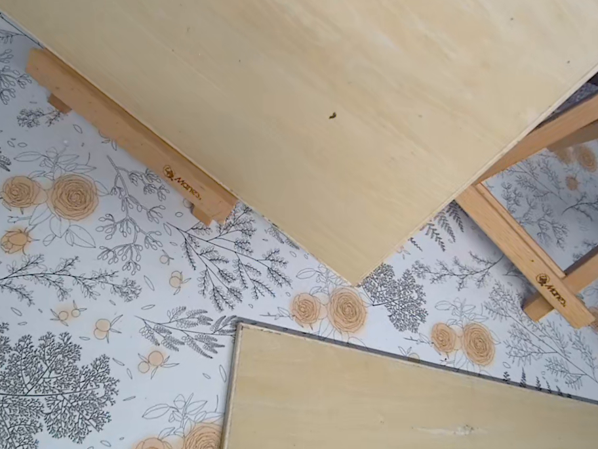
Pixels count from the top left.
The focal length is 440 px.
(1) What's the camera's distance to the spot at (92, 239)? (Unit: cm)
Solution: 34.0cm
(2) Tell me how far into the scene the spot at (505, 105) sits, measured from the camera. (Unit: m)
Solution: 0.280m
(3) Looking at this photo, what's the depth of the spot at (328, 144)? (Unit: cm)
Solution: 31.2cm
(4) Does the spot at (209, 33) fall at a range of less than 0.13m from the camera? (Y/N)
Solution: N
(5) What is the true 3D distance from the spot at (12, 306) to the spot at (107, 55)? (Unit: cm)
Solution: 19.0cm
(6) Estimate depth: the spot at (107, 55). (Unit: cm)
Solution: 31.7cm
